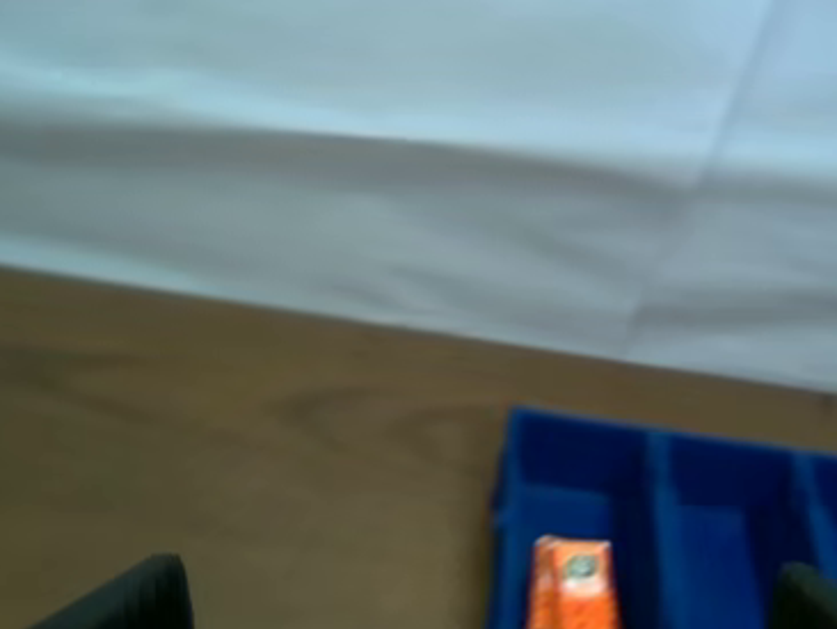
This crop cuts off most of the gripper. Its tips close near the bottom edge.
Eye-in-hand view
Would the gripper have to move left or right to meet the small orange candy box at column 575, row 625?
Right!

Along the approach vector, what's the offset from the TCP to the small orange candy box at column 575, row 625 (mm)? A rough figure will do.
Approximately 247 mm.

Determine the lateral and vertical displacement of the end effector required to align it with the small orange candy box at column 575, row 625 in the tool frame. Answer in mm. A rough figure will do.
Right by 49 mm, down by 276 mm.

